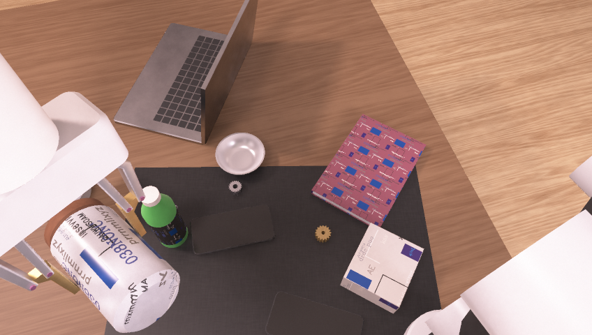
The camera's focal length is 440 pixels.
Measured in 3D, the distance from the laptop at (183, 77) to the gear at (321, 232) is 483 mm.
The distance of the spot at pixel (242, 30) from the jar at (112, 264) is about 639 mm.
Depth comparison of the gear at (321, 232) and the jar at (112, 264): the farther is the gear.
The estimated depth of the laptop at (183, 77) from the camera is 1009 mm.
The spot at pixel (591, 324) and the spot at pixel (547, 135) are 1843 mm apart.
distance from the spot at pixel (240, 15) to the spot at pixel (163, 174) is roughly 350 mm
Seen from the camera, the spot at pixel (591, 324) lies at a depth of 255 mm.
